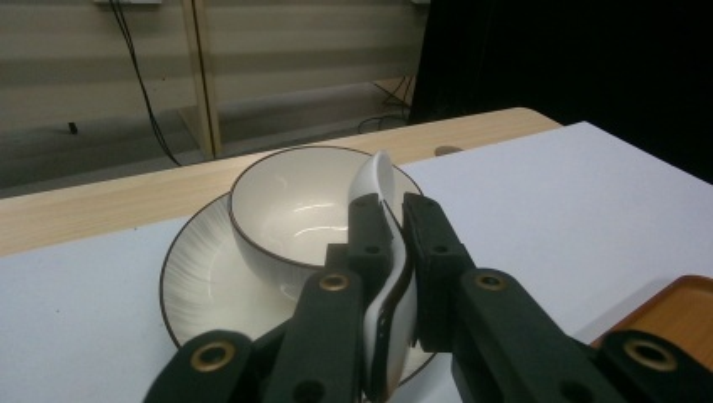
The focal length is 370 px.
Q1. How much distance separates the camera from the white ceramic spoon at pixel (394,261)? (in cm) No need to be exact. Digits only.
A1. 8

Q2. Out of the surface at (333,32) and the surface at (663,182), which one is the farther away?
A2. surface at (333,32)

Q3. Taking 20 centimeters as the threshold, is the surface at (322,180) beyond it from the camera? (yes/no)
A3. Yes

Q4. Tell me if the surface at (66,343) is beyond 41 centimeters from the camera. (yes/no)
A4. No

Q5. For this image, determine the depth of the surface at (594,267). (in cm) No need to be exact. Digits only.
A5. 30

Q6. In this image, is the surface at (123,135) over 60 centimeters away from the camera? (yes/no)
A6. Yes

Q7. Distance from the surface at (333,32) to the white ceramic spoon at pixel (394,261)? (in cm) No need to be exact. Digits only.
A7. 155

